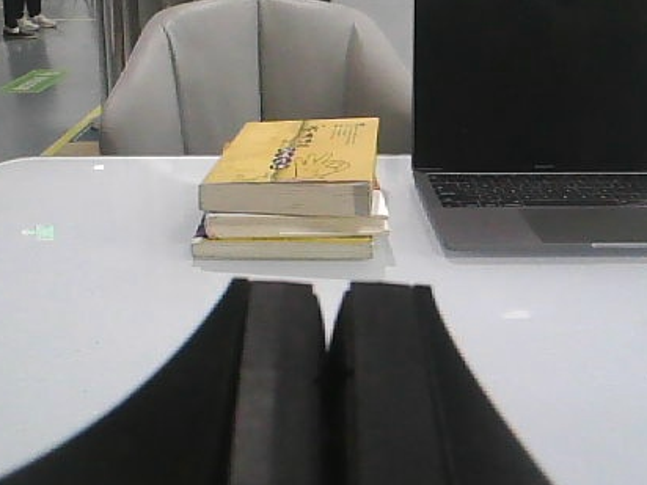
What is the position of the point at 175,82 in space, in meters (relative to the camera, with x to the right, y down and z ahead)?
(-0.220, -0.237, 1.125)

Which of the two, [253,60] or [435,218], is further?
[253,60]

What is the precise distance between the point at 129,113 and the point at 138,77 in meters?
0.063

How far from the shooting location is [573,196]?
0.765m

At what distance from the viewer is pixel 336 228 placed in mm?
648

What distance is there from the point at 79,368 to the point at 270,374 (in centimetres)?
44.0

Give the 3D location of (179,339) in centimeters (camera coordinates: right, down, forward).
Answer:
(-9.7, 6.5, 53.4)

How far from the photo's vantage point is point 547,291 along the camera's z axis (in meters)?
0.603

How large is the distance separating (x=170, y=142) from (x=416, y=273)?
0.598 m

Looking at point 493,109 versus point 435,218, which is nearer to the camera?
point 435,218

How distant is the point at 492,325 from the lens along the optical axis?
1.813 ft

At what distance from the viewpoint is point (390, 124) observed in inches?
43.37

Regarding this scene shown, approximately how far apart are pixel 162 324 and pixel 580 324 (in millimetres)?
295

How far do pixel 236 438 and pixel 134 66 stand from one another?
1082mm

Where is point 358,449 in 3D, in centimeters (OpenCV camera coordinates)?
(0.4, 2.0, 7.9)

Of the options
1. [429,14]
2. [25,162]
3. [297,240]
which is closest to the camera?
[297,240]

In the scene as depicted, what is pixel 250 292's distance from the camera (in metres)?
0.115

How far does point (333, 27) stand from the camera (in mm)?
1155

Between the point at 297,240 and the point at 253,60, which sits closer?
the point at 297,240

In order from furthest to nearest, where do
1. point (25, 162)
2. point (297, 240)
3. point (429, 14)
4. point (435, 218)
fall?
1. point (25, 162)
2. point (429, 14)
3. point (435, 218)
4. point (297, 240)

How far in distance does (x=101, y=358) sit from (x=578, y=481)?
0.297 m

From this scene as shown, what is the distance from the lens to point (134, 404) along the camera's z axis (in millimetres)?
86

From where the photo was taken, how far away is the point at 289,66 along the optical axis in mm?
1159
